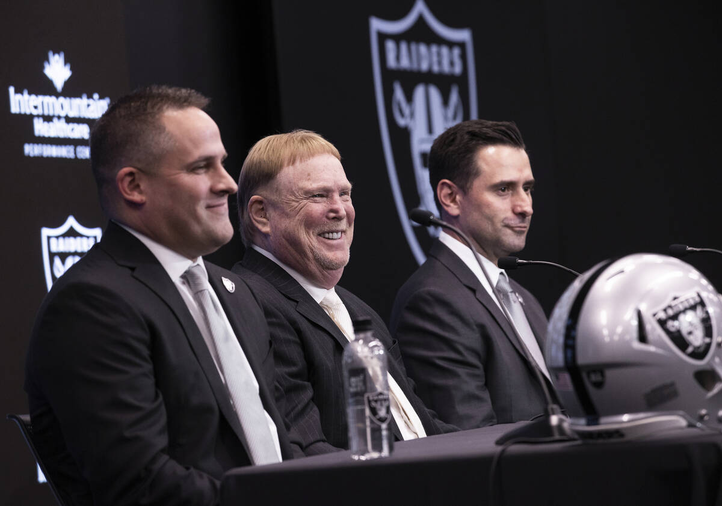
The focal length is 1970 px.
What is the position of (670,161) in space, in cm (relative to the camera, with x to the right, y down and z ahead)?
(245, -72, 1555)

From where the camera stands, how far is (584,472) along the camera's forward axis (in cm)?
320

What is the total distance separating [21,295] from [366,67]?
4.22m

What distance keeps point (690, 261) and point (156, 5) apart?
6890 mm

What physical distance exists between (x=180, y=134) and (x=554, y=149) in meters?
8.42

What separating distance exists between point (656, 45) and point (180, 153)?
1083 cm

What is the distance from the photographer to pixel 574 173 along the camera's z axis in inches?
570

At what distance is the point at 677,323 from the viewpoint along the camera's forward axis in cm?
349

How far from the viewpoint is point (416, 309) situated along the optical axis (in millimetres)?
7312

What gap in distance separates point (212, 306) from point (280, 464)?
4.42 ft

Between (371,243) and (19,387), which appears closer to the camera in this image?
(19,387)

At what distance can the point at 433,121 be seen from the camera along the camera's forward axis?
11.8m

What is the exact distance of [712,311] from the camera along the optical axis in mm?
3572

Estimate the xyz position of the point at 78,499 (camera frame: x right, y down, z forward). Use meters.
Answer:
(-0.68, 0.59, 4.70)

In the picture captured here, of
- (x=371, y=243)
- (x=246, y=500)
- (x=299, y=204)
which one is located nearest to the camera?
(x=246, y=500)

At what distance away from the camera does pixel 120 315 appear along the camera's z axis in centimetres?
456

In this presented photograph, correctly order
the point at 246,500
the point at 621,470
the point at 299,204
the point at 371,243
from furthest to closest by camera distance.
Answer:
the point at 371,243
the point at 299,204
the point at 246,500
the point at 621,470

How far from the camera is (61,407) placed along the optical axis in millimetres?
4449

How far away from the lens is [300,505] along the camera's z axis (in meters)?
3.70

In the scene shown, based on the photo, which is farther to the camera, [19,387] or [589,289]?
[19,387]

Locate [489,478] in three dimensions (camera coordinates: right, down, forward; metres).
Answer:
(0.22, 0.39, 3.35)

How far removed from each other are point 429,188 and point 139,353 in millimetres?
7027

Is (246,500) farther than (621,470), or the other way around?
(246,500)
